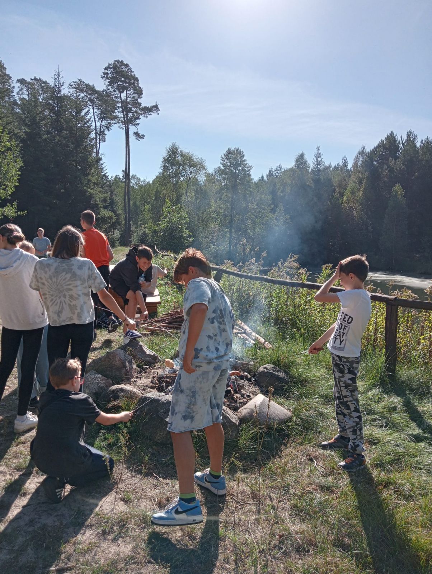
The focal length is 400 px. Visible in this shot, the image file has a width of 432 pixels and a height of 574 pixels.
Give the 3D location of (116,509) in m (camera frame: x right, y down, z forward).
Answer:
(-0.66, 1.47, 2.65)

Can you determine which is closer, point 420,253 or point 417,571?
point 417,571

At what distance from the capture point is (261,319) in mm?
7152

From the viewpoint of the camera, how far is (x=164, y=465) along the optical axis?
125 inches

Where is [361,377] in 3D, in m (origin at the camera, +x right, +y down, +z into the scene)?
(1.68, 1.05, 4.66)

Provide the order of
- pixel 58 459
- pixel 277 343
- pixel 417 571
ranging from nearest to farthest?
pixel 417 571 → pixel 58 459 → pixel 277 343

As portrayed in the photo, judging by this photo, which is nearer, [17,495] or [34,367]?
[17,495]

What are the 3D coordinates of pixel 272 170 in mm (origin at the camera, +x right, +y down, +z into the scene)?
(10770, -22263, 77125)

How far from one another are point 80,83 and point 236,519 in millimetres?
40105

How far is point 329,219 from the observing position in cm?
5144

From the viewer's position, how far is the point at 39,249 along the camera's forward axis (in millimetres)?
12078

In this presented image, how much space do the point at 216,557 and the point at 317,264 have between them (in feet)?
156

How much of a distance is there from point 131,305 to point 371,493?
3.91 metres

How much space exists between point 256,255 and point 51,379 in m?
36.1

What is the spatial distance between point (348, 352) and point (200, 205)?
47250 mm

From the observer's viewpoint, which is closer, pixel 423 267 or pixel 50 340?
pixel 50 340

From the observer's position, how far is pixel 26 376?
3588 mm

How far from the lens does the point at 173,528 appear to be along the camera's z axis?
2504 millimetres

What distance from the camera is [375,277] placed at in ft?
112

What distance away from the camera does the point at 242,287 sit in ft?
26.5

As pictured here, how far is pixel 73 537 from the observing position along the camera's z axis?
94.1 inches

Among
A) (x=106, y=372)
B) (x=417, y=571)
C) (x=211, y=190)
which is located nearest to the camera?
(x=417, y=571)

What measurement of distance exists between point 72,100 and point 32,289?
33756 millimetres
